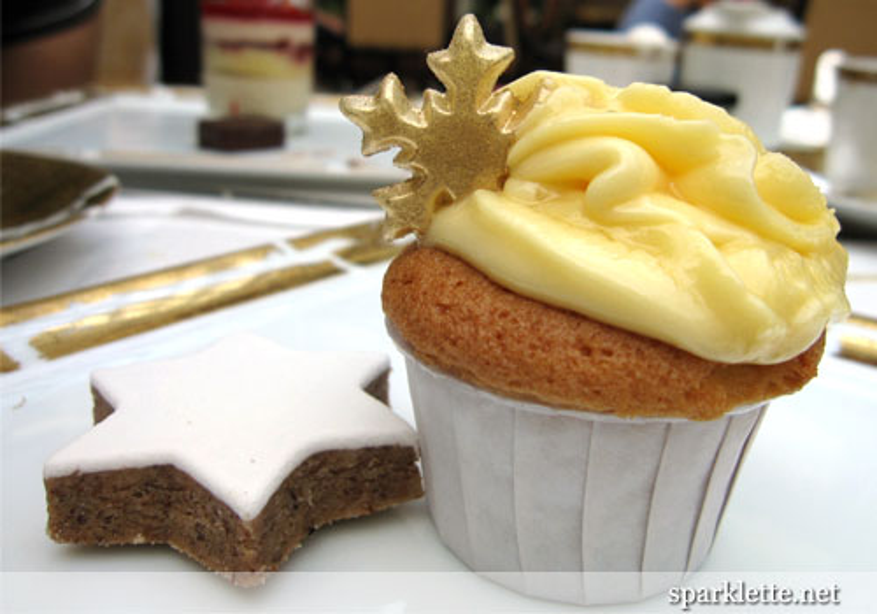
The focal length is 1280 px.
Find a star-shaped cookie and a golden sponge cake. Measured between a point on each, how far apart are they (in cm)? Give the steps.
Star-shaped cookie: pixel (234, 455), depth ≈ 18.9 cm
Golden sponge cake: pixel (562, 349), depth ≈ 17.0 cm
Gap in the image plane ≈ 4.9 cm
Depth gap = 18.9 − 17.0 = 1.9 cm
Straight-line distance = √(gap in the image plane² + depth gap²) = √(4.9² + 1.9²) = 5.3 cm
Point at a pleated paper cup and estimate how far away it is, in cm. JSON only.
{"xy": [572, 488], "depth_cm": 18.0}
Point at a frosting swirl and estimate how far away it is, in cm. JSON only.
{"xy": [656, 223], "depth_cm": 17.3}
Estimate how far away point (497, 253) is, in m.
0.18
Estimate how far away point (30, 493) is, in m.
0.20
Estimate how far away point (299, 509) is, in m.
0.19
